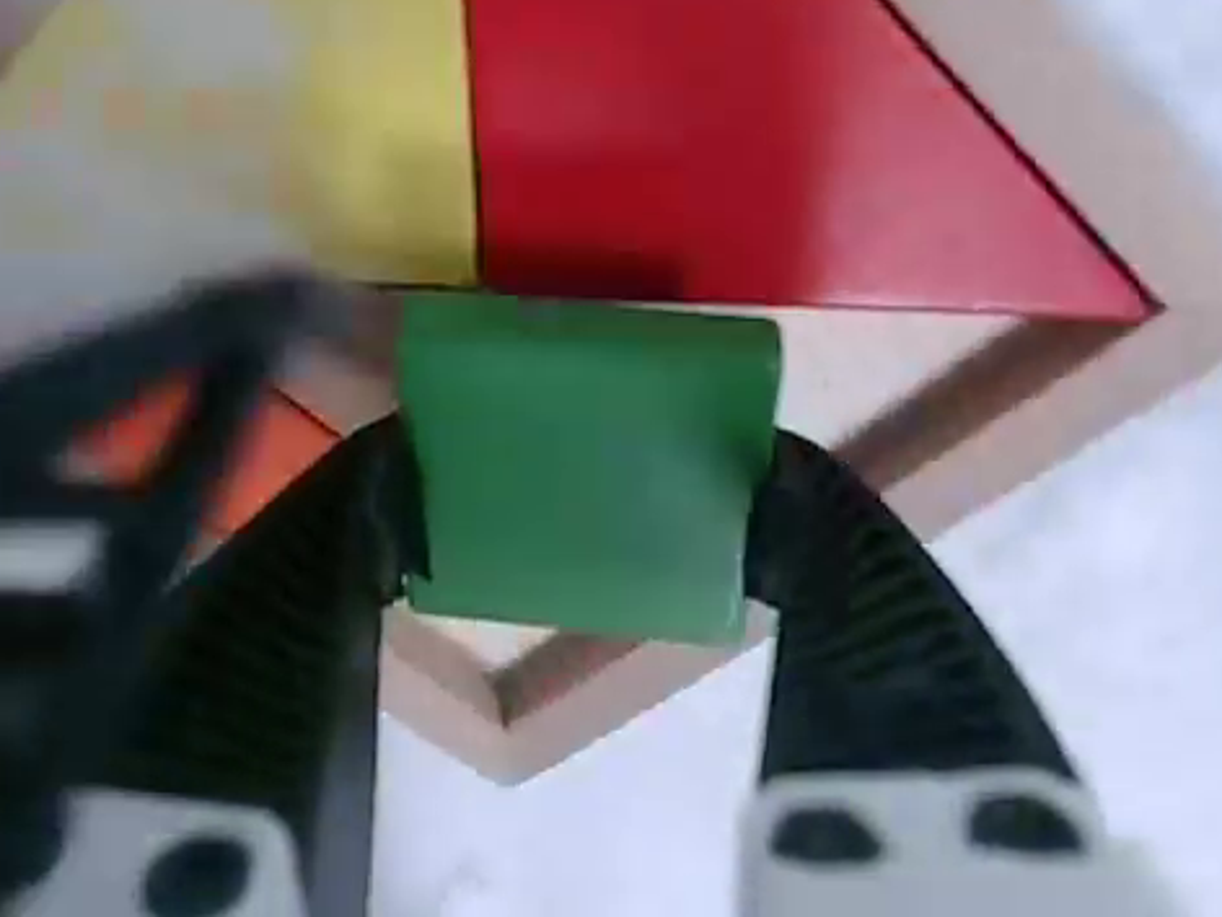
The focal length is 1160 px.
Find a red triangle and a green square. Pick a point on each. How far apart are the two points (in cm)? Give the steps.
Red triangle: at (689, 115), depth ≈ 10.6 cm
Green square: at (576, 514), depth ≈ 11.4 cm
Gap in the image plane ≈ 3.9 cm
Depth gap = 11.4 - 10.6 = 0.8 cm
Straight-line distance = sqrt(gap in the image plane^2 + depth gap^2) = sqrt(3.9^2 + 0.8^2) = 4.0 cm
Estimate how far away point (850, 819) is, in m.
0.076
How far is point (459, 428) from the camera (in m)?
0.111
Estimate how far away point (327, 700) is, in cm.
8.7
